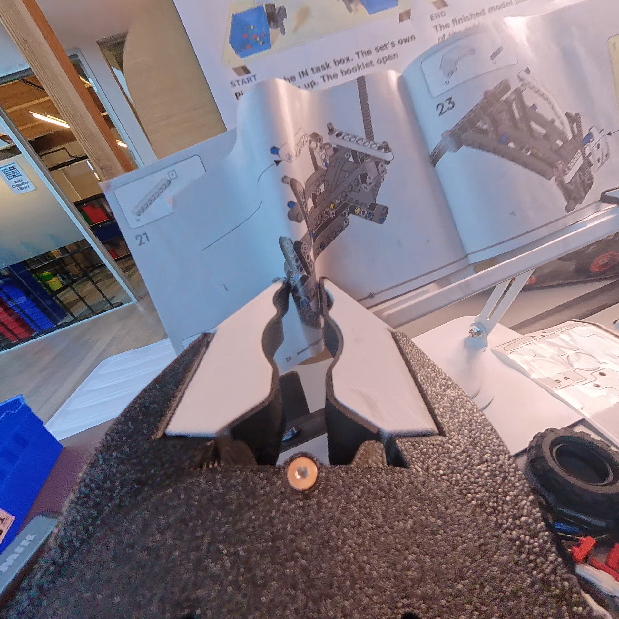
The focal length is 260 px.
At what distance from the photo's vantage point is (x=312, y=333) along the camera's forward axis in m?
0.137

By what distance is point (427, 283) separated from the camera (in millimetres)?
156

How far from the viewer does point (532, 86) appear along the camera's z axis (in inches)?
5.96

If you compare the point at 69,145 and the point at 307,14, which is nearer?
the point at 307,14

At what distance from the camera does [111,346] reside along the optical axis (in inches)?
97.70

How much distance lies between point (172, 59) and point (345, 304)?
171mm

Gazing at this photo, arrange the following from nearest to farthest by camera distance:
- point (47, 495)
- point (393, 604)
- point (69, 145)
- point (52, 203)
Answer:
1. point (393, 604)
2. point (47, 495)
3. point (52, 203)
4. point (69, 145)

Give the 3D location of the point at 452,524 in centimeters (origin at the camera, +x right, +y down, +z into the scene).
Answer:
(2.5, 3.8, 4.5)

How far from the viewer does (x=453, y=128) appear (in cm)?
15.3

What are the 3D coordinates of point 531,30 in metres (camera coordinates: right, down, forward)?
(0.128, -0.161, 0.150)

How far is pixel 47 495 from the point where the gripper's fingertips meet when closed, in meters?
0.453

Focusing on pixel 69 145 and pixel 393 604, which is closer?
pixel 393 604

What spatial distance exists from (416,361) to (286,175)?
104 millimetres

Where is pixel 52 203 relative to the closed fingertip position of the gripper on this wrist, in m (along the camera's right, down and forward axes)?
(-2.932, -1.196, 2.805)

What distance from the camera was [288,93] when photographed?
0.132 meters

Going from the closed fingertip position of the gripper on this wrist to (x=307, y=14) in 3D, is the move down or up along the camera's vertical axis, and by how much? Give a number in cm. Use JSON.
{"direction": "up", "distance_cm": 15.8}

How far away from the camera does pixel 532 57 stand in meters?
0.151

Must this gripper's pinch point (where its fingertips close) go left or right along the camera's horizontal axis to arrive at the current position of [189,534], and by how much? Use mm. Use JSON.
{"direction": "left", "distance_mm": 20}

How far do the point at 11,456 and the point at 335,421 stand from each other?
470 mm

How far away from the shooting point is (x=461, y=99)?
0.494 feet

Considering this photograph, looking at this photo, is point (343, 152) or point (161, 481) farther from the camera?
point (343, 152)

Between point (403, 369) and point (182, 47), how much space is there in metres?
0.206

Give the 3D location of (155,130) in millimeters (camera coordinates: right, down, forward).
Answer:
(-88, -103, 149)

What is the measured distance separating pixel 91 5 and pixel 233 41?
3.896 metres

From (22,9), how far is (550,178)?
269.3 centimetres

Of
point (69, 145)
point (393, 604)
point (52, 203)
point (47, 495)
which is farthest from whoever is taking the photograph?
point (69, 145)

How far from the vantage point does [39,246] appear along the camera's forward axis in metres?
3.096
